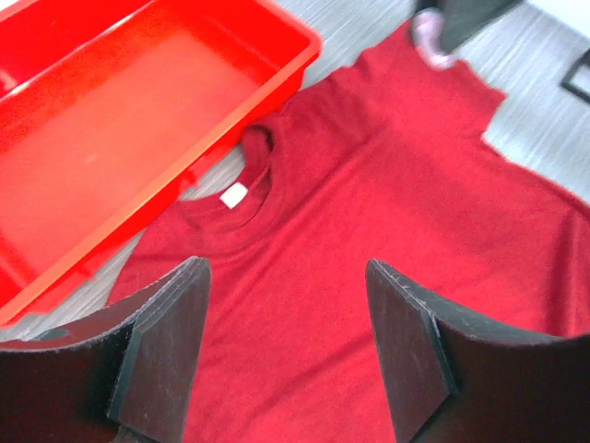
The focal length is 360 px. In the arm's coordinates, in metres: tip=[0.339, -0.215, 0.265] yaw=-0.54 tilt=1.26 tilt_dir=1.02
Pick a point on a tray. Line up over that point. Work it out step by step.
Tray: at (127, 94)
Going straight down, the gripper lands at: (281, 330)
Error right in the picture ≈ -0.201 m
Error up in the picture ≈ 0.291 m
Picture right, in the arm's axes = (cos(yaw), sin(yaw)) = (cos(-0.54), sin(-0.54)) = (0.858, -0.514)
Picture up, in the arm's axes = (-sin(yaw), cos(yaw)) = (0.514, 0.858)
Move = error right × picture right + error up × picture up = -0.201 × (0.858, -0.514) + 0.291 × (0.514, 0.858) = (-0.023, 0.353) m
Goal = tip + move = (0.339, -0.215) + (-0.023, 0.353) = (0.316, 0.138) m
Length of the move = √((-0.023)² + 0.353²) = 0.354 m
Lined up before moving (within 0.02 m)? 0.354 ≥ 0.02, so no
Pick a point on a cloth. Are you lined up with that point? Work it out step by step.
Cloth: at (373, 166)
Going straight down, the gripper lands at: (281, 330)
Error right in the picture ≈ 0.113 m
Error up in the picture ≈ 0.193 m
Picture right, in the arm's axes = (cos(yaw), sin(yaw)) = (cos(-0.54), sin(-0.54)) = (0.858, -0.514)
Picture up, in the arm's axes = (-sin(yaw), cos(yaw)) = (0.514, 0.858)
Move = error right × picture right + error up × picture up = 0.113 × (0.858, -0.514) + 0.193 × (0.514, 0.858) = (0.196, 0.108) m
Goal = tip + move = (0.339, -0.215) + (0.196, 0.108) = (0.535, -0.107) m
Length of the move = √(0.196² + 0.108²) = 0.224 m
Lined up (within 0.02 m)? 0.224 ≥ 0.02, so no
